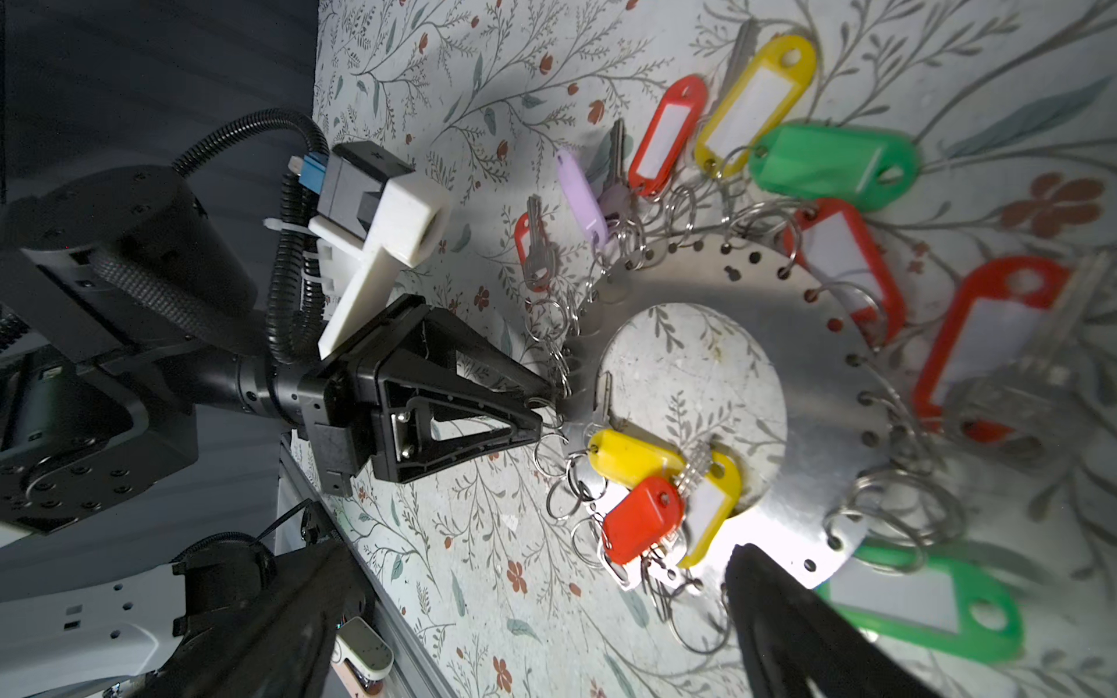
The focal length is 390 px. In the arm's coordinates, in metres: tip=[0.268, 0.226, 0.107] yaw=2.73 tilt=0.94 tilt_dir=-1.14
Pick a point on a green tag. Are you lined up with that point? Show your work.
Green tag: pixel (858, 166)
Spot straight below the gripper: (699, 486)
Error right in the picture ≈ 0.059 m
Error up in the picture ≈ 0.105 m
Picture right, in the arm's axes = (cos(yaw), sin(yaw)) = (cos(2.73), sin(2.73)) = (-0.916, 0.400)
Picture up, in the arm's axes = (-sin(yaw), cos(yaw)) = (-0.400, -0.916)
Move = error right * picture right + error up * picture up = 0.059 * (-0.916, 0.400) + 0.105 * (-0.400, -0.916) = (-0.096, -0.073) m
Target = tip + move = (0.268, 0.226) + (-0.096, -0.073) = (0.172, 0.153) m
Length of the move = sqrt((-0.096)^2 + (-0.073)^2) = 0.121 m
Lined up (within 0.02 m)? 0.121 >= 0.02, so no
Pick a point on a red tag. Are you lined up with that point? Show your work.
Red tag: pixel (669, 132)
Spot straight below the gripper: (699, 486)
Error right in the picture ≈ -0.003 m
Error up in the picture ≈ 0.143 m
Picture right, in the arm's axes = (cos(yaw), sin(yaw)) = (cos(2.73), sin(2.73)) = (-0.916, 0.400)
Picture up, in the arm's axes = (-sin(yaw), cos(yaw)) = (-0.400, -0.916)
Move = error right * picture right + error up * picture up = -0.003 * (-0.916, 0.400) + 0.143 * (-0.400, -0.916) = (-0.054, -0.132) m
Target = tip + move = (0.268, 0.226) + (-0.054, -0.132) = (0.214, 0.094) m
Length of the move = sqrt((-0.054)^2 + (-0.132)^2) = 0.143 m
Lined up (within 0.02 m)? 0.143 >= 0.02, so no
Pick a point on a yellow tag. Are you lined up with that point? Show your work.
Yellow tag: pixel (774, 81)
Spot straight below the gripper: (699, 486)
Error right in the picture ≈ 0.037 m
Error up in the picture ≈ 0.145 m
Picture right, in the arm's axes = (cos(yaw), sin(yaw)) = (cos(2.73), sin(2.73)) = (-0.916, 0.400)
Picture up, in the arm's axes = (-sin(yaw), cos(yaw)) = (-0.400, -0.916)
Move = error right * picture right + error up * picture up = 0.037 * (-0.916, 0.400) + 0.145 * (-0.400, -0.916) = (-0.092, -0.118) m
Target = tip + move = (0.268, 0.226) + (-0.092, -0.118) = (0.176, 0.108) m
Length of the move = sqrt((-0.092)^2 + (-0.118)^2) = 0.150 m
Lined up (within 0.02 m)? 0.150 >= 0.02, so no
